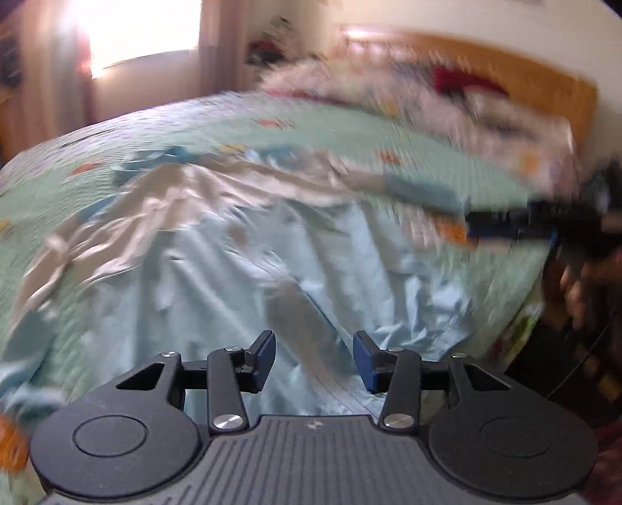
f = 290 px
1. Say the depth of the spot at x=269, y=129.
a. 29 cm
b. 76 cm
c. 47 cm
b
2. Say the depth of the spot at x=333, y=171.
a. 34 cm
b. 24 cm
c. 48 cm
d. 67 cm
c
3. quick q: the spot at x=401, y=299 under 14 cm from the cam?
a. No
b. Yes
a
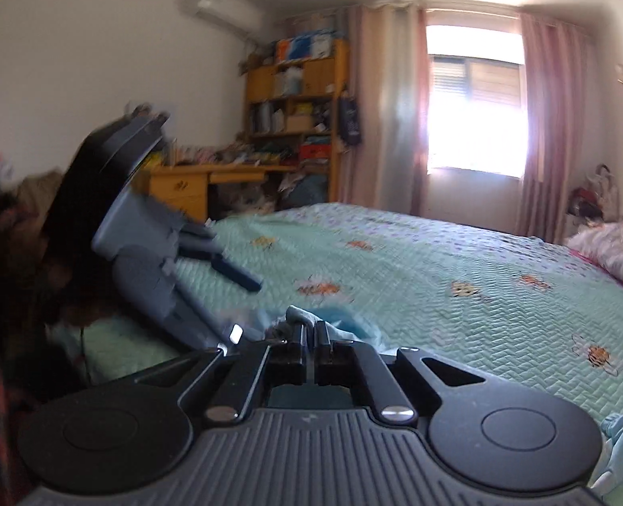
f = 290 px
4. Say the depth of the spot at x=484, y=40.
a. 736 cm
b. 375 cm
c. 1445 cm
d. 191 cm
d
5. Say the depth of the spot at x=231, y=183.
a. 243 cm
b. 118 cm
a
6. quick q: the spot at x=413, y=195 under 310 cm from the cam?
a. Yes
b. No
a
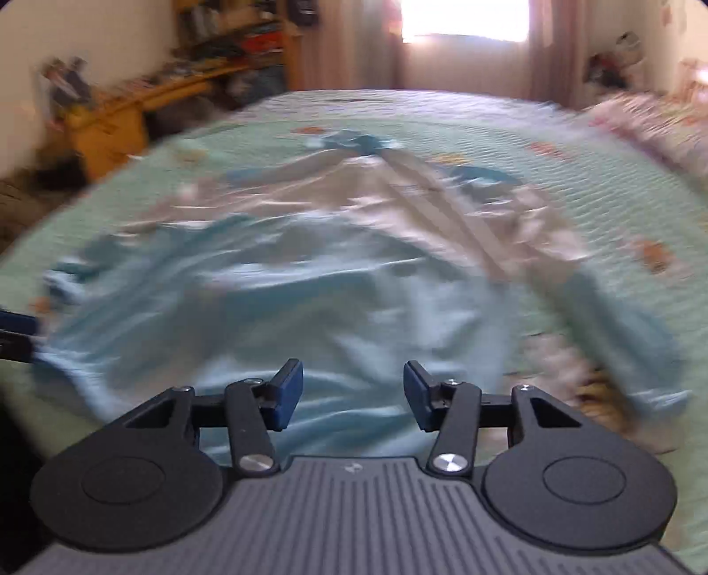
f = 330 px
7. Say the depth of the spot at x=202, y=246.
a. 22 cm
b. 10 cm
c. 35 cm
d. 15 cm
c
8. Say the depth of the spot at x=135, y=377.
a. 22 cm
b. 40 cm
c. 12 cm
a
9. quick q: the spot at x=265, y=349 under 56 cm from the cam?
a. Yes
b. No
a
